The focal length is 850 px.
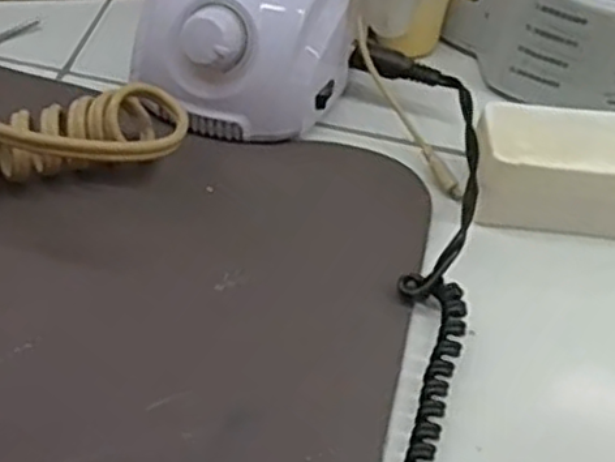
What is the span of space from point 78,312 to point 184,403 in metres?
0.061

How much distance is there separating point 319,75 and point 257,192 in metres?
0.070

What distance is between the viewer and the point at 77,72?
1.533 ft

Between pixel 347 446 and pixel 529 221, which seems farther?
pixel 529 221

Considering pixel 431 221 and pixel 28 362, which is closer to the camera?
pixel 28 362

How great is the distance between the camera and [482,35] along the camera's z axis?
0.493m

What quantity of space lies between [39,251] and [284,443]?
13.8 centimetres

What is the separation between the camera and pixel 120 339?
347mm

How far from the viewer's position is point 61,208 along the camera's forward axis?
38.9cm

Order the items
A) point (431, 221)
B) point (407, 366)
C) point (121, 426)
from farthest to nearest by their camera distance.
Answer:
point (431, 221), point (407, 366), point (121, 426)

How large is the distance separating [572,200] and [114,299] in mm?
210

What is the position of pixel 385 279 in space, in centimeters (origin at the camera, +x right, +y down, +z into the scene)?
(3.3, 2.2, 38.8)

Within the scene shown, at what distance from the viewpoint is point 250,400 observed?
34.0 centimetres

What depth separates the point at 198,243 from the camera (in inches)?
15.03

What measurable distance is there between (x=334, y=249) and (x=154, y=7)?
15.6 centimetres

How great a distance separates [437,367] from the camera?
1.152 ft

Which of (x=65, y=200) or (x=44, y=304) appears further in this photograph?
(x=65, y=200)

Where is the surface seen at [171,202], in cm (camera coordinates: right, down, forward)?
(-6.5, -1.3, 39.4)

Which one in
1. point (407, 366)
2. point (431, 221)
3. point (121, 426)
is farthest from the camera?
point (431, 221)

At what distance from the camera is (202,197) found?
0.397m

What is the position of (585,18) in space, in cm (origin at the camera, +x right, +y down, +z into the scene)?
(13.4, -10.4, 44.1)

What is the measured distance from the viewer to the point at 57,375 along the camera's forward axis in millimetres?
330

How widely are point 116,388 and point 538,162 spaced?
207mm
